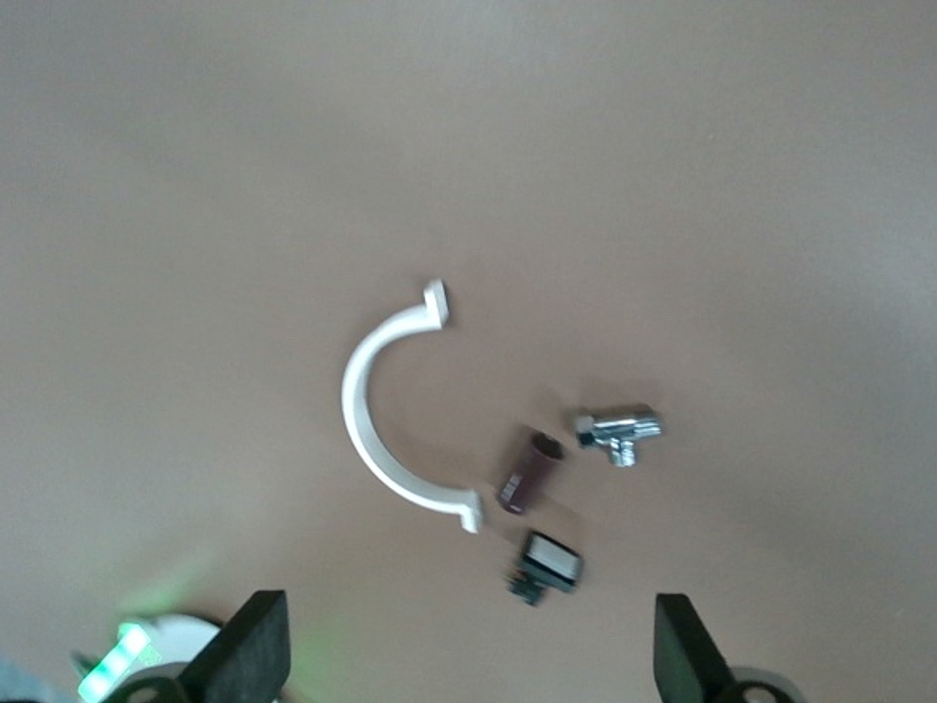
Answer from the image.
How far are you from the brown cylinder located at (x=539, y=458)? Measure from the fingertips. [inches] The gap is 11.7 inches.
